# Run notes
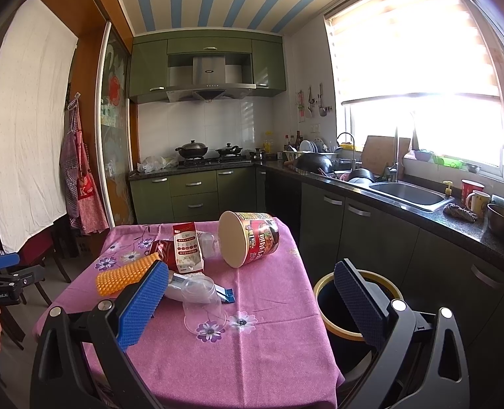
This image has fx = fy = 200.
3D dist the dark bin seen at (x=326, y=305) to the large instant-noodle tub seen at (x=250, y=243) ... 275 mm
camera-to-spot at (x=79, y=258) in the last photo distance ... 1565 mm
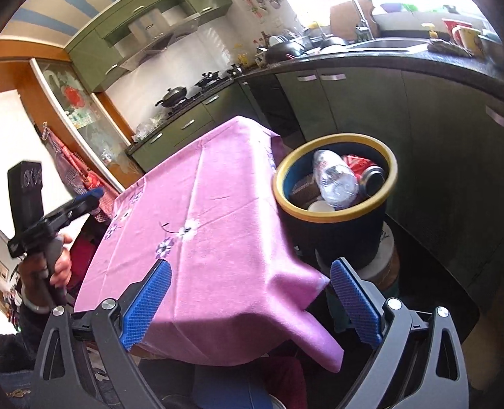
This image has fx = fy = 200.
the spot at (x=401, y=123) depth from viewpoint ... 416 mm
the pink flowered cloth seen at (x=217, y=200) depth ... 348 mm
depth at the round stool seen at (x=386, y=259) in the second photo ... 394 mm
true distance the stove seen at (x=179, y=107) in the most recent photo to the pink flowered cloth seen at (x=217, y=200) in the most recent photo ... 1896 mm
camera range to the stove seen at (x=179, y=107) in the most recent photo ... 1815 mm
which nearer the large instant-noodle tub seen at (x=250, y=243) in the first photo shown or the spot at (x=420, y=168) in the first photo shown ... the large instant-noodle tub seen at (x=250, y=243) in the first photo shown
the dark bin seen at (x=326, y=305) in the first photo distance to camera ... 458 mm
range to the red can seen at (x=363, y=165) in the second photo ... 324 mm
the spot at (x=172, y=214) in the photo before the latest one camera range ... 1883 mm
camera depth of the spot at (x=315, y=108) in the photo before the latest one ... 1736 mm
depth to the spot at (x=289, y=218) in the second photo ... 312 mm
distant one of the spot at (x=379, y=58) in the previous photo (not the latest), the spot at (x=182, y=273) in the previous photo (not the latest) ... the spot at (x=379, y=58) in the previous photo (not the latest)
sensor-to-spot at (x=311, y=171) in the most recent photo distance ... 430 mm
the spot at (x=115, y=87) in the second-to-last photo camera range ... 1267 mm
